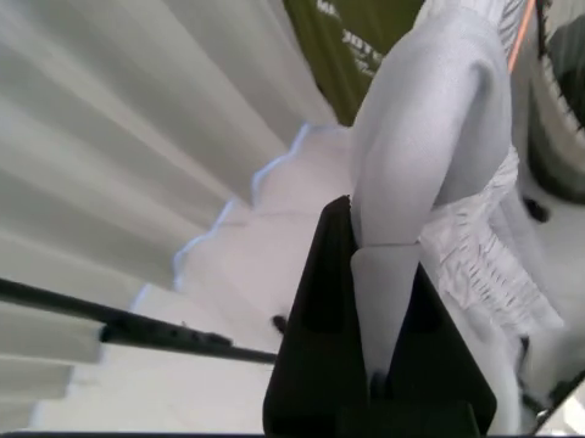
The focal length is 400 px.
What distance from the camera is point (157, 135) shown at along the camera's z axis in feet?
3.678

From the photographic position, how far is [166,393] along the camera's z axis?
1.321 meters

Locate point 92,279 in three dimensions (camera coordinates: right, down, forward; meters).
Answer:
(-0.652, 0.198, 1.333)

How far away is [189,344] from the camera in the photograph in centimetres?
63.1

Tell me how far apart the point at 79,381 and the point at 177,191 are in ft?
2.674

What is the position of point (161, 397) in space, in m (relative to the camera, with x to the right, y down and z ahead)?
(-0.428, 0.590, 1.323)

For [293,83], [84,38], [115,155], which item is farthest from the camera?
[293,83]

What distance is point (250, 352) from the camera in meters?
0.801

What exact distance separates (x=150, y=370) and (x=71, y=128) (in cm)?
84.1

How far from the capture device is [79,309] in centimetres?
47.9

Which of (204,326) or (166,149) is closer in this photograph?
(166,149)

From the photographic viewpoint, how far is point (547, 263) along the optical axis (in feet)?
3.275

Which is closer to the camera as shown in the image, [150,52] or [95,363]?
[150,52]

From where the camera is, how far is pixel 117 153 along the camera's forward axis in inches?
43.64

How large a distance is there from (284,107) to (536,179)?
2.723ft

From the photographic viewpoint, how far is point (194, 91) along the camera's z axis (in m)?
1.128

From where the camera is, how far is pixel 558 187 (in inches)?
38.24

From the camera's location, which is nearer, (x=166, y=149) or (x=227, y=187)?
(x=166, y=149)

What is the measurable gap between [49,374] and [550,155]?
169.9 centimetres

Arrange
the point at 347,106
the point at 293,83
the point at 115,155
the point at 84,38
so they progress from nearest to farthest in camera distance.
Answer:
the point at 347,106
the point at 84,38
the point at 115,155
the point at 293,83

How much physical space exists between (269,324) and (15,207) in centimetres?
76.0

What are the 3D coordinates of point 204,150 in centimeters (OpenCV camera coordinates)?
(-27.1, -21.4, 125.5)

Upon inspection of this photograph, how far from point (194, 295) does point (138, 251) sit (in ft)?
0.809
